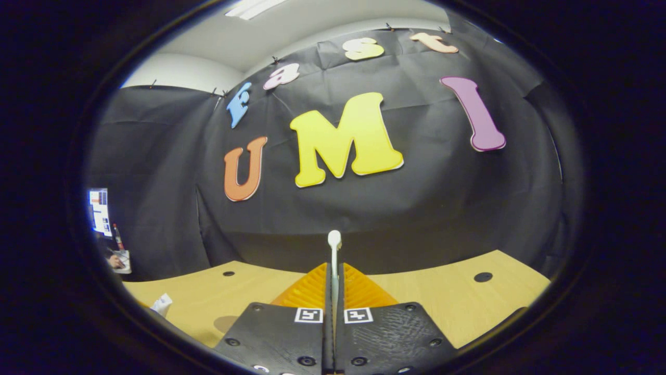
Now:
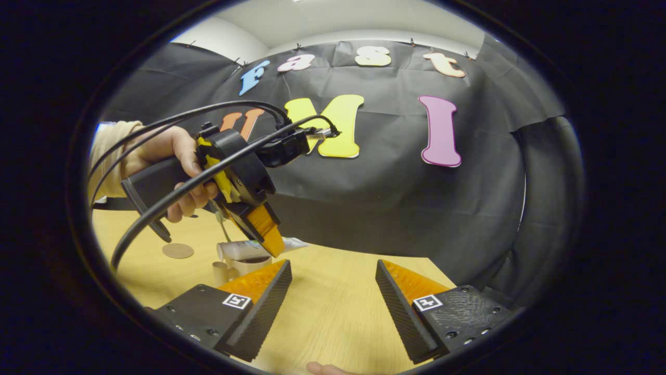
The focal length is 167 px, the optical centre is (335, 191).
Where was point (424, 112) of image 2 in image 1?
[453, 94]
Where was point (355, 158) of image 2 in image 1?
[402, 167]
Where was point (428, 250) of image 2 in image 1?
[497, 241]
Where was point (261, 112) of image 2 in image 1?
[264, 141]
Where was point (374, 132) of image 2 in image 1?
[410, 130]
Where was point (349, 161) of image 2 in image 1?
[396, 172]
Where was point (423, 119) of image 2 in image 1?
[455, 102]
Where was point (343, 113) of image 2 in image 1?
[365, 117]
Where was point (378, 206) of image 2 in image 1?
[444, 215]
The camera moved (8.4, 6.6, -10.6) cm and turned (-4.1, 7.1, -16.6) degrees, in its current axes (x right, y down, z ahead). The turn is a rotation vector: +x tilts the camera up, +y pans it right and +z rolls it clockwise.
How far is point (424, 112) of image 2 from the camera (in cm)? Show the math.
Match in image 1: (453, 94)
Lens distortion: too large to triangulate
Depth: about 47.2 cm
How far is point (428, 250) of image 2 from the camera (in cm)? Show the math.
Match in image 1: (497, 241)
Lens distortion: too large to triangulate
Depth: about 48.7 cm
